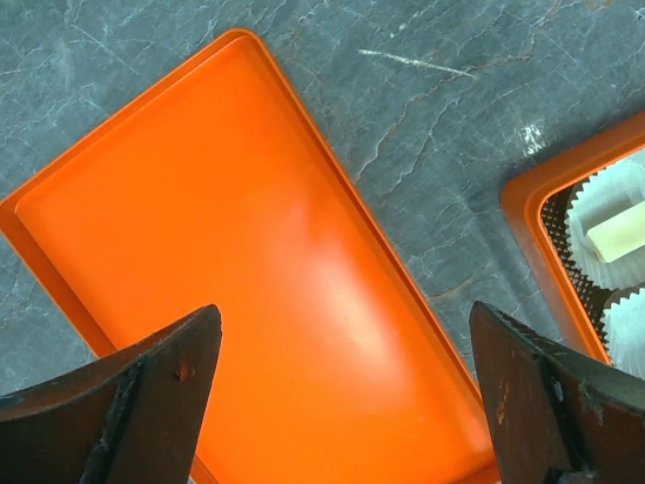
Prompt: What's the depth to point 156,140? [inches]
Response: 11.3 in.

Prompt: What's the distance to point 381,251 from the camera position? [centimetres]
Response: 28.3 cm.

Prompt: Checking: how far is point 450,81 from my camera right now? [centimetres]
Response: 25.9 cm.

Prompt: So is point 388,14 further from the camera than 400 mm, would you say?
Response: No.

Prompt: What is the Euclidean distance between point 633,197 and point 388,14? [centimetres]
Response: 17.1 cm.

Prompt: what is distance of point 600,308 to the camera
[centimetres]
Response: 24.4 cm.

